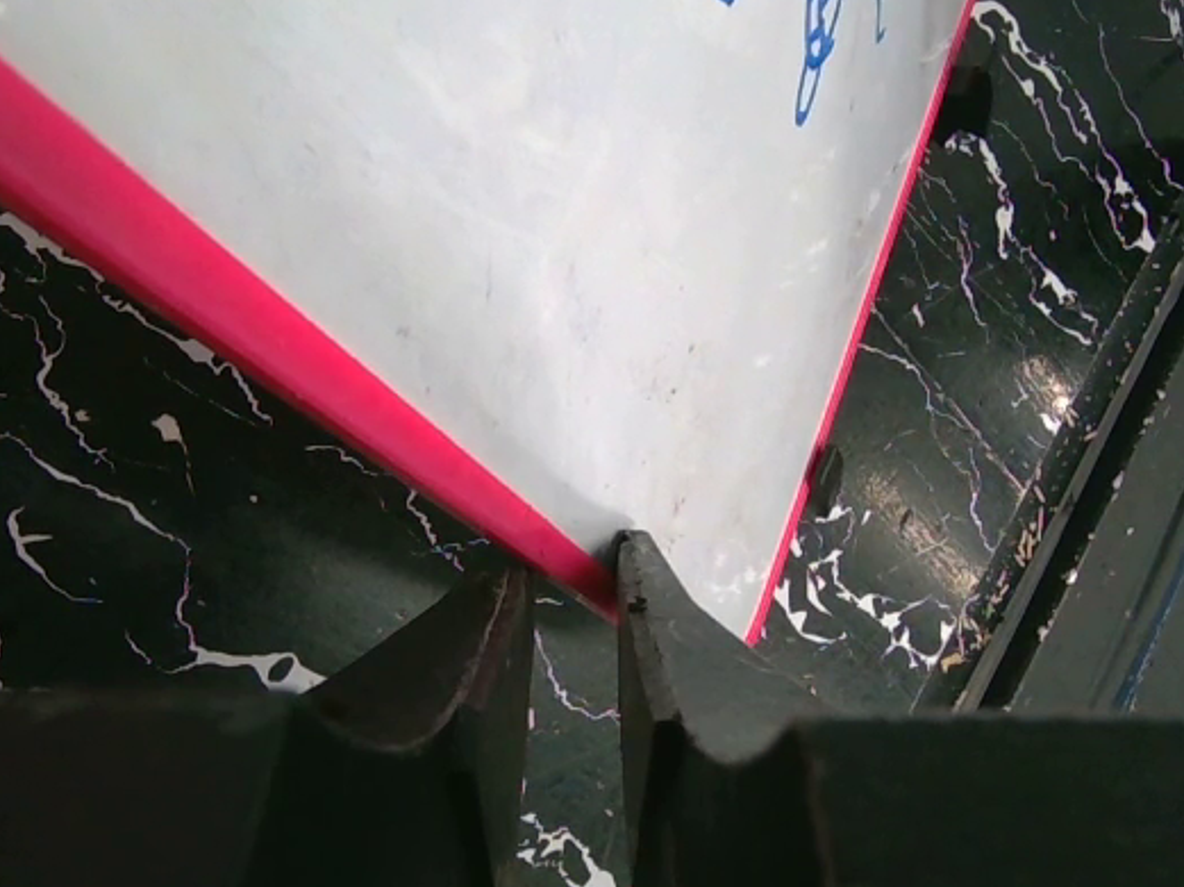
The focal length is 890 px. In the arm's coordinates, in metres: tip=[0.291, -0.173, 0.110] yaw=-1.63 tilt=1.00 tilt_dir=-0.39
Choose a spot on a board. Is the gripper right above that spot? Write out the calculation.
Board: at (526, 173)
Where the gripper would land: (571, 553)
Gap right in the image ≈ -0.029 m
Gap up in the image ≈ 0.045 m
Image right, in the arm's axes = (cos(yaw), sin(yaw)) = (cos(-1.63), sin(-1.63)) = (-0.059, -0.998)
Image up, in the arm's axes = (-sin(yaw), cos(yaw)) = (0.998, -0.059)
Move = gap right * image right + gap up * image up = -0.029 * (-0.059, -0.998) + 0.045 * (0.998, -0.059) = (0.047, 0.026) m
Goal = tip + move = (0.291, -0.173) + (0.047, 0.026) = (0.338, -0.147) m
Length of the move = sqrt(0.047^2 + 0.026^2) = 0.054 m
Lined up (within 0.02 m)? 0.054 >= 0.02, so no
